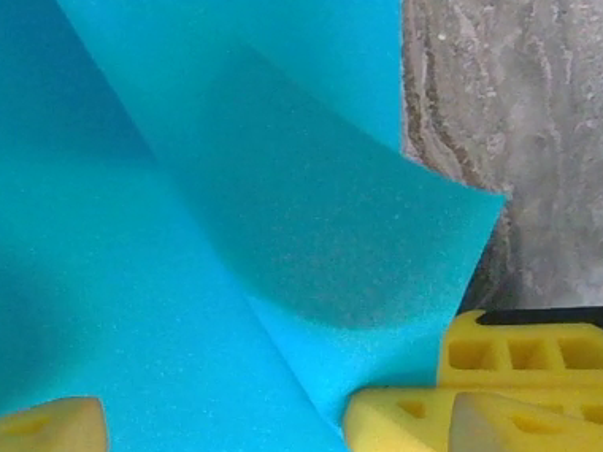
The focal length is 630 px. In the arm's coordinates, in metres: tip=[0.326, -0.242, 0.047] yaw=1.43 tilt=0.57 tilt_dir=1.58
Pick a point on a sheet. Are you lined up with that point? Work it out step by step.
Sheet: pixel (116, 100)
Spot straight below the gripper: (190, 336)
Gap right in the image ≈ -0.011 m
Gap up in the image ≈ 0.046 m
Image right, in the arm's axes = (cos(yaw), sin(yaw)) = (cos(1.43), sin(1.43)) = (0.140, 0.990)
Image up, in the arm's axes = (-sin(yaw), cos(yaw)) = (-0.990, 0.140)
Move = gap right * image right + gap up * image up = -0.011 * (0.140, 0.990) + 0.046 * (-0.990, 0.140) = (-0.047, -0.004) m
New position = tip + move = (0.326, -0.242) + (-0.047, -0.004) = (0.279, -0.246) m
Distance to move = sqrt((-0.047)^2 + (-0.004)^2) = 0.047 m
Lined up (within 0.02 m)? 0.047 >= 0.02, so no
